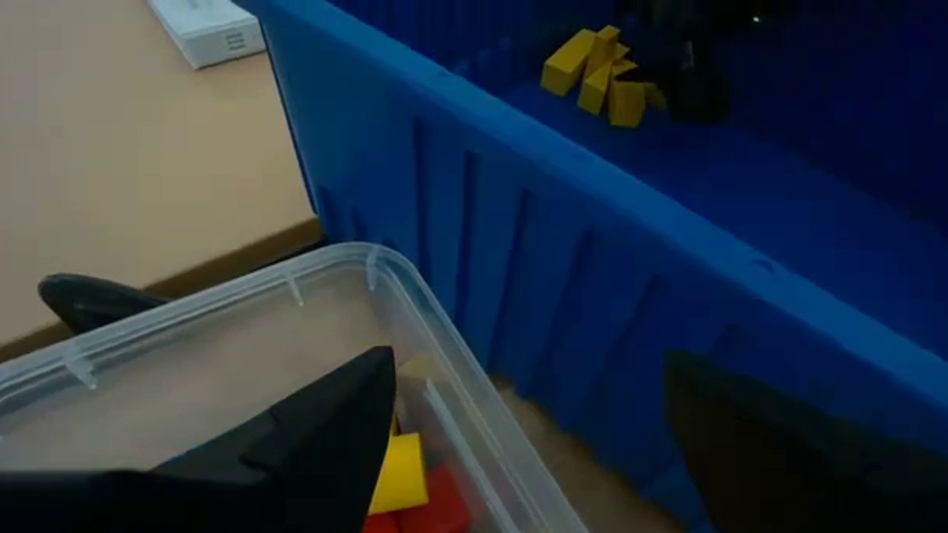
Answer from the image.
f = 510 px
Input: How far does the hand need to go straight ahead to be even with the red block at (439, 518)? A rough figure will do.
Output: 8 centimeters or so.
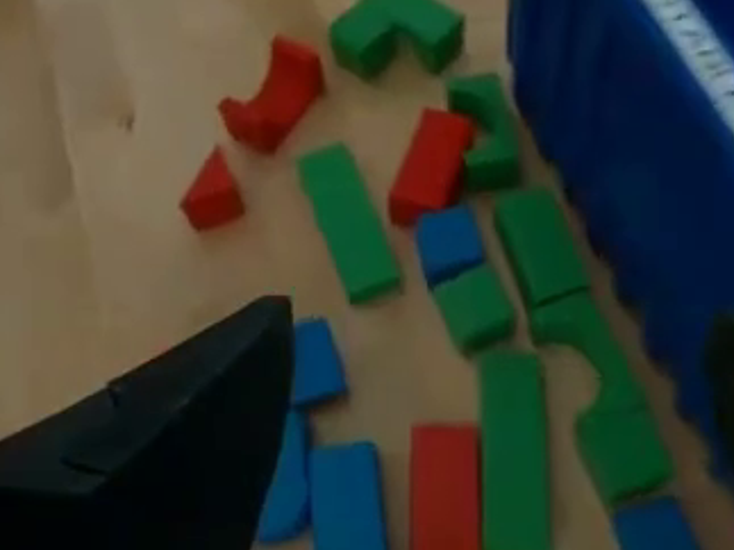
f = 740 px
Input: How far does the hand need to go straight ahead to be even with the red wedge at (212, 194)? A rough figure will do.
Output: 27 centimeters or so.
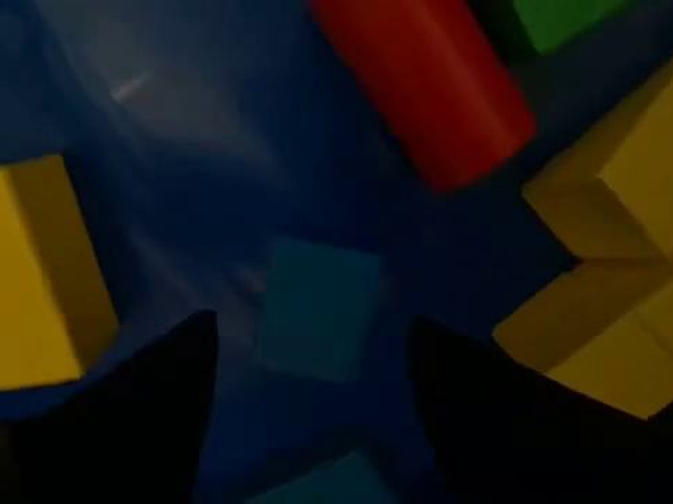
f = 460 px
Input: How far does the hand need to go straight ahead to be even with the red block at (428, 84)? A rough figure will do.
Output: 2 centimeters or so.
